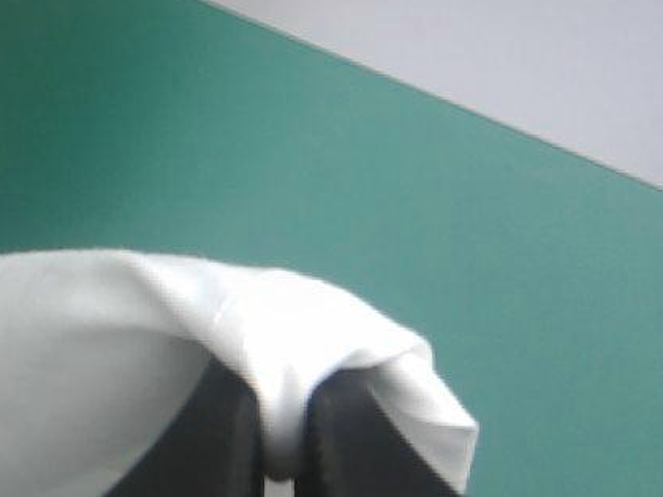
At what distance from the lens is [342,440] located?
8.9cm

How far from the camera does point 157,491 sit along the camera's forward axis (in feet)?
0.255

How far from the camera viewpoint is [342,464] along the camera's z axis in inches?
3.32

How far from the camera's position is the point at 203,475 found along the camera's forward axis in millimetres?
81

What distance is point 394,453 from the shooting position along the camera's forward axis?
0.088 meters

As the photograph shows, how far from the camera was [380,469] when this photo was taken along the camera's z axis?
3.31 inches

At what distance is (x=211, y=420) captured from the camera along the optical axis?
92mm

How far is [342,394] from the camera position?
0.100m
